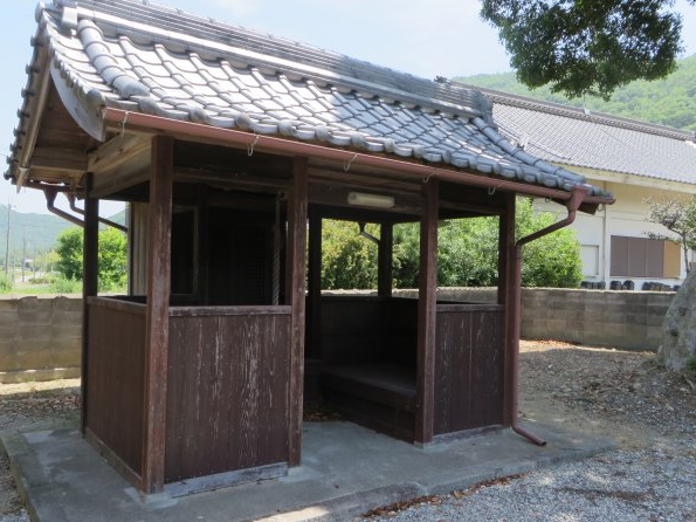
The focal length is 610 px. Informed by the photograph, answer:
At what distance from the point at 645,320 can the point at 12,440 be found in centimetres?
1004

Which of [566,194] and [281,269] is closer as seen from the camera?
[566,194]

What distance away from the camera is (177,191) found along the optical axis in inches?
259

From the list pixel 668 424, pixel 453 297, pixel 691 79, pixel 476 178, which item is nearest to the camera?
pixel 476 178

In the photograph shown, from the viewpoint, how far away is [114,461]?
14.6ft

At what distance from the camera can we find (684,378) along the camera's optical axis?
730 cm

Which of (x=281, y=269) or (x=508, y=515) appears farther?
(x=281, y=269)

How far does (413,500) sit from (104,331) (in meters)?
2.69

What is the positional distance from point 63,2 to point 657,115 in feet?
167

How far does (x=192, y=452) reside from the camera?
157 inches

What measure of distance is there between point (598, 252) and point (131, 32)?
15479mm

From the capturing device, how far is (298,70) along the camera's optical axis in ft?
17.5

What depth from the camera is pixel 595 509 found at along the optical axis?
4118 mm

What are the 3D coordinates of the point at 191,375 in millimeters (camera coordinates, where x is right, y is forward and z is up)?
(-1027, 3976, -748)

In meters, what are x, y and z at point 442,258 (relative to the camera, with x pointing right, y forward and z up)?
(2.36, 15.05, 0.07)

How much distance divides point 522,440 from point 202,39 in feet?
14.5

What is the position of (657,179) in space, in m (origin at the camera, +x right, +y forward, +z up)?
(8.46, 16.40, 2.22)

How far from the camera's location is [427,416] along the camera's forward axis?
5.07 m

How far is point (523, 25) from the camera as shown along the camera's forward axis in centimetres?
939

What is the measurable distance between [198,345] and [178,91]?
1669mm

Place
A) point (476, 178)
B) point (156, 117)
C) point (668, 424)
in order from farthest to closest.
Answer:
point (668, 424), point (476, 178), point (156, 117)

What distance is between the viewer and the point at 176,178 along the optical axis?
3.99 meters

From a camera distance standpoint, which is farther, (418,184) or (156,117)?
(418,184)
